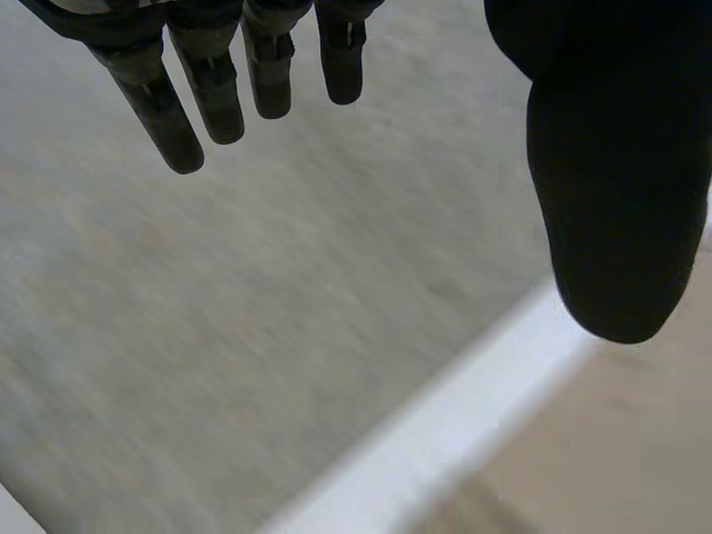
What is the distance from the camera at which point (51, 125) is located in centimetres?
55.1

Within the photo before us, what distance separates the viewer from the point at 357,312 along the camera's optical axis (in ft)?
2.062

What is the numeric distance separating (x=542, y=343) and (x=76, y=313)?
1.952 ft

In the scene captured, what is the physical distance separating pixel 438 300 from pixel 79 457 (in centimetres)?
52.5

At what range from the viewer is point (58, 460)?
0.550 meters

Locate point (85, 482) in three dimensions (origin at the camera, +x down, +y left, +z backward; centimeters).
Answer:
(27.2, 34.9, -55.5)

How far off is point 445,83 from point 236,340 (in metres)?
0.487

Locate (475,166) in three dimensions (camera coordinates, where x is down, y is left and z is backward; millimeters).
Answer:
(-160, -181, -668)

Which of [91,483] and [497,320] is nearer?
[91,483]

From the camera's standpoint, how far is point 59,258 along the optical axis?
0.552 metres

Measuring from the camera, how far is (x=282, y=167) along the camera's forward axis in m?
0.609

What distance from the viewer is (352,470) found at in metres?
0.595

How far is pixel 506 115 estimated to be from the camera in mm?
679

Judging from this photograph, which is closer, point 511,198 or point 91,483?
point 91,483

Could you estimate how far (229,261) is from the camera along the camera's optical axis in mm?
593

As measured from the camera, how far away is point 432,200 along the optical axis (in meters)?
0.653

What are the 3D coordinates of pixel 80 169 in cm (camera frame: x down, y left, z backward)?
(-13.0, 35.6, -55.7)

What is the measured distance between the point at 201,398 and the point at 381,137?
1.457 feet

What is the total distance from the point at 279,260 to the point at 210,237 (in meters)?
0.097

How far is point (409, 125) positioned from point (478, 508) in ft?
1.650

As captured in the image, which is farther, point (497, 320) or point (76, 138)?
point (497, 320)
